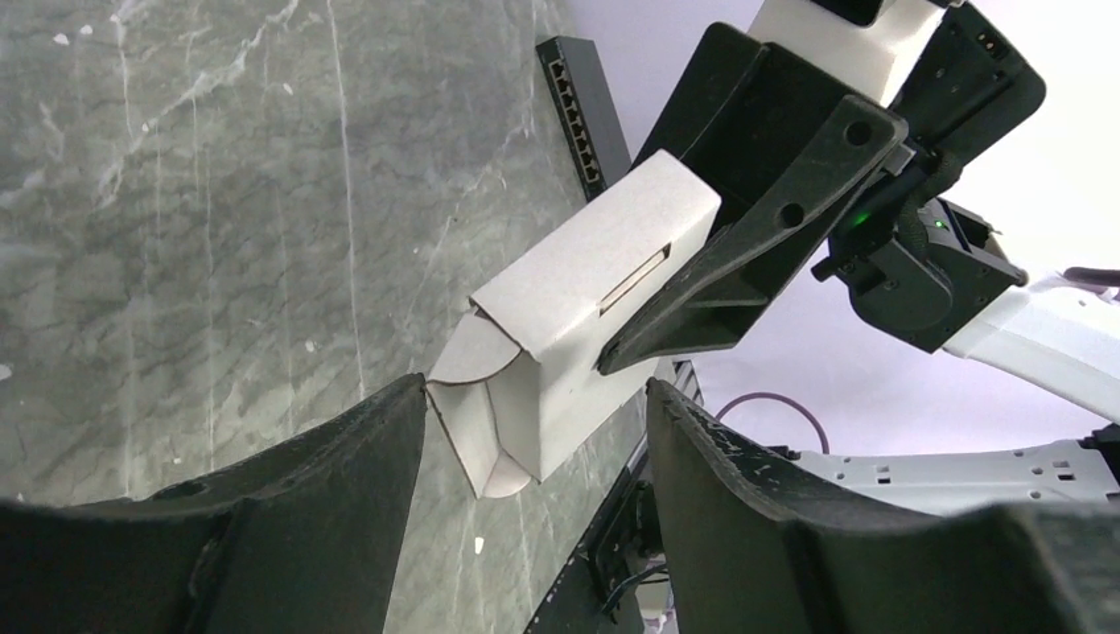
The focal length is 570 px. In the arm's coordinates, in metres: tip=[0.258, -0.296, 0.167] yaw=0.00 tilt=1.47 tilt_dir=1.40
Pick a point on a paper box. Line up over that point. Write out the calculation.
Paper box: pixel (523, 395)
Where the gripper would land: (452, 404)
Error right in the image ≈ 0.018 m
Error up in the image ≈ 0.006 m
Image right, in the arm's axes = (cos(yaw), sin(yaw)) = (cos(0.00), sin(0.00)) = (1.000, 0.000)
Image up, in the arm's axes = (-sin(yaw), cos(yaw)) = (0.000, 1.000)
Move = error right · image right + error up · image up = 0.018 · (1.000, 0.000) + 0.006 · (0.000, 1.000) = (0.018, 0.006) m
Goal = tip + move = (0.258, -0.296) + (0.018, 0.006) = (0.276, -0.290) m
Length of the move = √(0.018² + 0.006²) = 0.019 m
Lined up before the move (within 0.02 m)? 0.019 < 0.02, so yes
